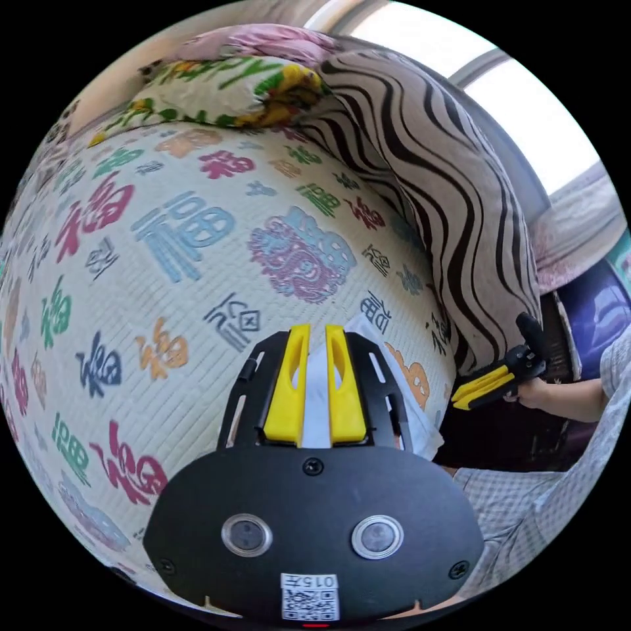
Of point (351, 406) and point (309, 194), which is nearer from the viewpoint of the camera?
point (351, 406)

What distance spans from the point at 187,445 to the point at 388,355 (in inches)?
13.90

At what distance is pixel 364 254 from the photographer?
39.7 centimetres

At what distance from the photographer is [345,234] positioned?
38.9 cm

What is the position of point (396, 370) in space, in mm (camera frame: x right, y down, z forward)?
(149, 94, 335)

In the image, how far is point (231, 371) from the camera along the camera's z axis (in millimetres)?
215

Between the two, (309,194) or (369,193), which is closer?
(309,194)

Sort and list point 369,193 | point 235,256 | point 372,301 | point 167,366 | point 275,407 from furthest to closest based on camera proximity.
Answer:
point 369,193, point 372,301, point 235,256, point 167,366, point 275,407

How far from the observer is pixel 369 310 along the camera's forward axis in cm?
34.9

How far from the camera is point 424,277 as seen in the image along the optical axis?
50.1cm

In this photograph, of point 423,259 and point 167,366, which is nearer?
point 167,366

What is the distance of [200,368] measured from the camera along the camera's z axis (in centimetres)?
19.9

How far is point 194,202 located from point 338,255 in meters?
0.298

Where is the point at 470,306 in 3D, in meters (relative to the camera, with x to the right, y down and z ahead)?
(0.359, -0.036, 0.355)

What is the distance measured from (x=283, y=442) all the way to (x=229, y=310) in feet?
0.704

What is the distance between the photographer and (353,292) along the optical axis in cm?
34.3

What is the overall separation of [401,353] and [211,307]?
0.351m

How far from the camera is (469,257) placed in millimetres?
308

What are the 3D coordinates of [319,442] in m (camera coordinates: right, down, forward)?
(-0.001, 0.172, 0.234)

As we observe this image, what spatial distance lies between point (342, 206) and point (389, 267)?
0.657 ft

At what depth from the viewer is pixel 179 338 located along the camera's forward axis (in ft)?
0.642

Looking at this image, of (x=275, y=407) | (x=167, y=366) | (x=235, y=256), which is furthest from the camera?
(x=235, y=256)

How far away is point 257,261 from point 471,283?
44.5 centimetres
